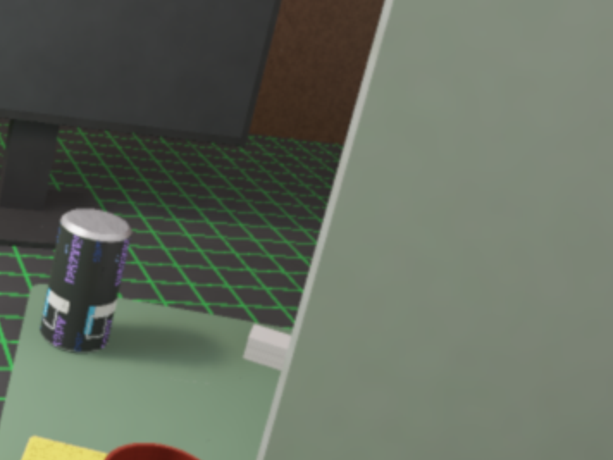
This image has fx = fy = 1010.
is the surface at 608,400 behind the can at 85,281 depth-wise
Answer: No.
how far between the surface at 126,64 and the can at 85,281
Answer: 359 millimetres.
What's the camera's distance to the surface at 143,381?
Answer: 916 millimetres.
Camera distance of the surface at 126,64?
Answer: 1163 millimetres.
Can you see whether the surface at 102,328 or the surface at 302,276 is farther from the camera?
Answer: The surface at 302,276.
